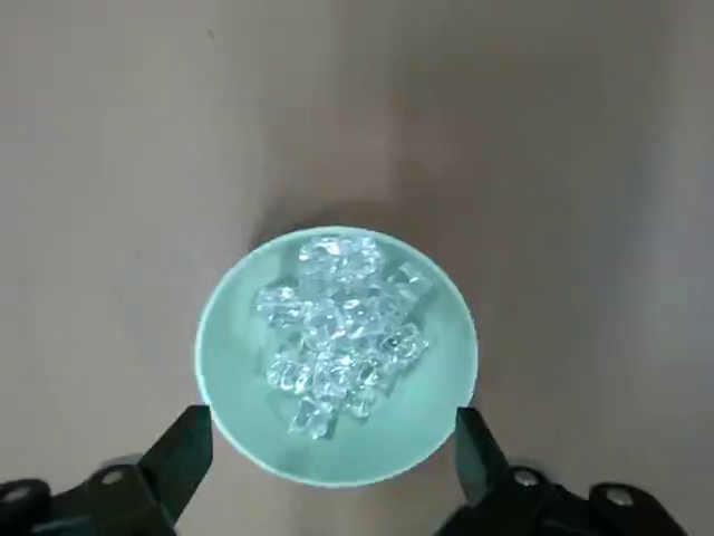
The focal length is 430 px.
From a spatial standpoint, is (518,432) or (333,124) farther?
(518,432)

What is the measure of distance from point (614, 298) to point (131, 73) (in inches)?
11.56

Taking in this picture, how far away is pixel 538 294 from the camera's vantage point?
0.251m

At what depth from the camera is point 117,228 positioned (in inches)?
9.41

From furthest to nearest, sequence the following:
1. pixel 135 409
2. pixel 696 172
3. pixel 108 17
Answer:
pixel 135 409, pixel 696 172, pixel 108 17

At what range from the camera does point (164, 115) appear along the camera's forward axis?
226mm

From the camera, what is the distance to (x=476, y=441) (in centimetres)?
11.6

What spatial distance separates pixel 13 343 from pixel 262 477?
17.0cm

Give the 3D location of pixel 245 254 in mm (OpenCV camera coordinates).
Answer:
(-64, -11, 244)

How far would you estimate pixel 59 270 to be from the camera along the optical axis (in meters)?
0.244

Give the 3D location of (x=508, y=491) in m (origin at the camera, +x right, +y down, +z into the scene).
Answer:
(0.032, 0.047, 0.092)

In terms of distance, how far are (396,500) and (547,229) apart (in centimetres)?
19.6

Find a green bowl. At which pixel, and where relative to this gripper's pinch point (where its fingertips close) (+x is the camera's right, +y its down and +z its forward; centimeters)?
(279, 441), offset (-3.5, 4.1, 7.9)

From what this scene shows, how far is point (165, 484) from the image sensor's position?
11.0 cm

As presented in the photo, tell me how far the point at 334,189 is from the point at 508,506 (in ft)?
0.595

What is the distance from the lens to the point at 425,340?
0.774 ft

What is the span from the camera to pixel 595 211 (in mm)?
241

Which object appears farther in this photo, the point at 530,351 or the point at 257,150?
the point at 530,351
